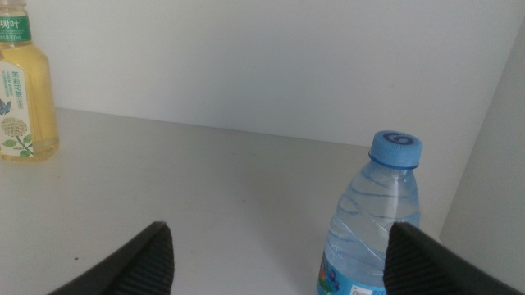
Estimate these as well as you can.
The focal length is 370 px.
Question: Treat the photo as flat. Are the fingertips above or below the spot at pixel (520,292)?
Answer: above

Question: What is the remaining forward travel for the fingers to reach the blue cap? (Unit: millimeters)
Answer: 116 millimetres

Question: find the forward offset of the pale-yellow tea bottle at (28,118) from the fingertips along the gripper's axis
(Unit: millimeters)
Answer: 335 millimetres

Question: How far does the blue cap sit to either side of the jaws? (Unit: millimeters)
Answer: 76 millimetres to the right

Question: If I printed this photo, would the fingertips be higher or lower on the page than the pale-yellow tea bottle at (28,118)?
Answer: lower

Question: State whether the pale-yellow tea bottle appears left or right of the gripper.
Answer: left

